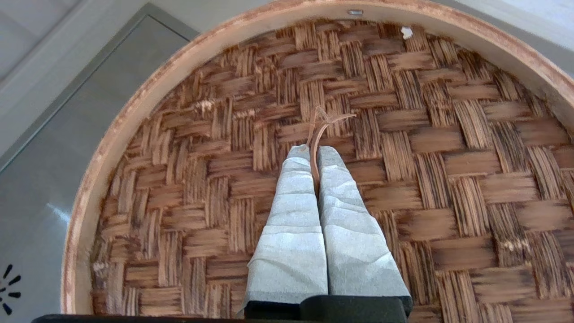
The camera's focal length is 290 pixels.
The estimated depth of the lid at (426, 134) from the camera is 0.17m.
Between point (11, 216) and point (504, 154), the distance is 0.60m.
The scene depth at point (11, 216) is 0.43m.
The distance separating the lid at (426, 134) and point (483, 170) is roughly 0.04m.
Point (428, 171) appears at a camera distance of 0.16m.
